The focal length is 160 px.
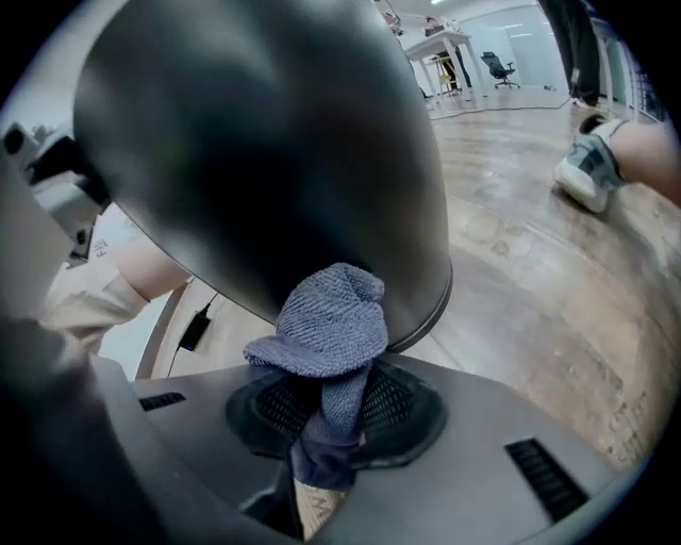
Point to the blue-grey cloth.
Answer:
(326, 318)

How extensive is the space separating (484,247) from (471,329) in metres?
0.101

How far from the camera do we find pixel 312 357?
0.219ft

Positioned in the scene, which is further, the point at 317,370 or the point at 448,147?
the point at 448,147

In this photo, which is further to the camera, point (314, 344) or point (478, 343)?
point (478, 343)

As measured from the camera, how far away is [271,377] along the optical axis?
0.062m

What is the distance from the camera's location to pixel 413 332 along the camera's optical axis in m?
0.132

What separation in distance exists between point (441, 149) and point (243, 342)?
700 mm

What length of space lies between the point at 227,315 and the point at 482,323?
1.600 ft

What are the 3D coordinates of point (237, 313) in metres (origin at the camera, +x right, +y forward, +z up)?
(-0.238, 0.335, -0.102)

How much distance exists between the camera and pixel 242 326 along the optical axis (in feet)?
0.973

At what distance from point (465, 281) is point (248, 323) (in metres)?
0.361

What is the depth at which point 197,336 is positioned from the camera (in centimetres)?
35.6

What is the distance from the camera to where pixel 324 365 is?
0.065m

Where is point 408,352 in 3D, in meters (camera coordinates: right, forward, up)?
(0.064, 0.134, -0.078)

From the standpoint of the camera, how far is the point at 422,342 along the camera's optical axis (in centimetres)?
13.4

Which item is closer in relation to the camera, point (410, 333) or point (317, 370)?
point (317, 370)

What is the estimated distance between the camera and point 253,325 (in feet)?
0.912
